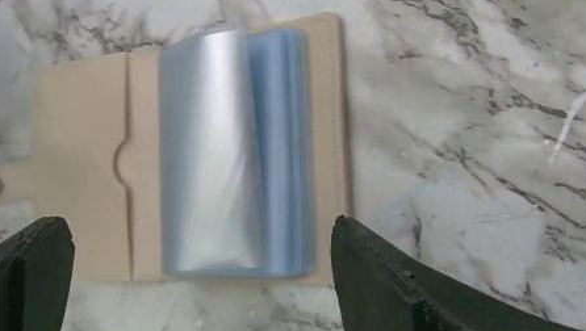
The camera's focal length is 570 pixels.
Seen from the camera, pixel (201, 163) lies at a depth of 22.7 cm.
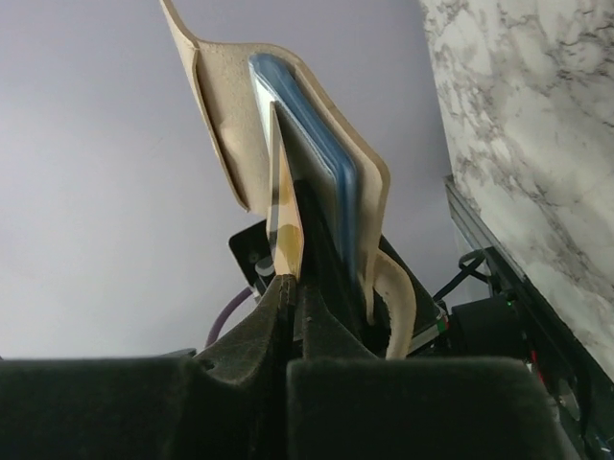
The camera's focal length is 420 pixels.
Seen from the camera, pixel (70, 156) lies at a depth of 64.4 cm.
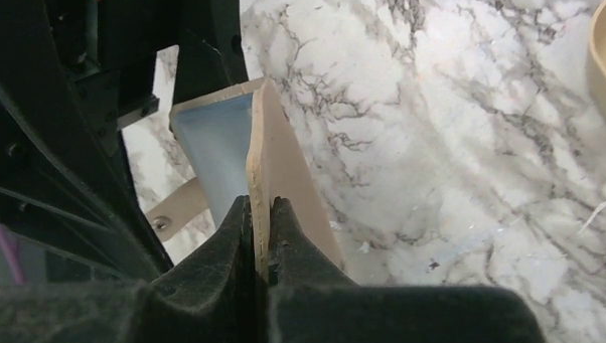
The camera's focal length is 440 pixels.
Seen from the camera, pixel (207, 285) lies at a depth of 7.6 cm.
